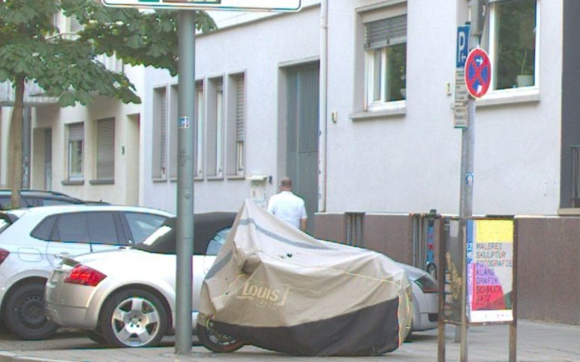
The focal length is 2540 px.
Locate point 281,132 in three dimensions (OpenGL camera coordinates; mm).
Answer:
(-130, 772, -40664)

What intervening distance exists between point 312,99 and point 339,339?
16.9m

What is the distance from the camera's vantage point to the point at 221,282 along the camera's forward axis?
24.9 meters

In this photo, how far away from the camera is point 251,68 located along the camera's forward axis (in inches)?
1667

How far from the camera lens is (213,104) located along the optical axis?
45.0 metres

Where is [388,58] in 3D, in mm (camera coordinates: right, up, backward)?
(1376, 1694, -35435)

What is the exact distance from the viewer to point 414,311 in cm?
2256

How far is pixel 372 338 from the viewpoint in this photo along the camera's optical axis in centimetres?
2270

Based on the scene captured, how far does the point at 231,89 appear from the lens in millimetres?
43806

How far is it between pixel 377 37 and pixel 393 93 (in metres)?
0.82

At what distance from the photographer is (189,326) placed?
81.7 feet

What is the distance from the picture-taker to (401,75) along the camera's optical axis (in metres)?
35.3

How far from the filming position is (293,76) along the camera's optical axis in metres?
39.8

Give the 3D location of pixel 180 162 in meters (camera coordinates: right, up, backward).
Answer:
(-2.04, 0.34, -47.55)

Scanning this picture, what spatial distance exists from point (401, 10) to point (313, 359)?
12.8 m

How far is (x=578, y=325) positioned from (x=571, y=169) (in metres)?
1.91
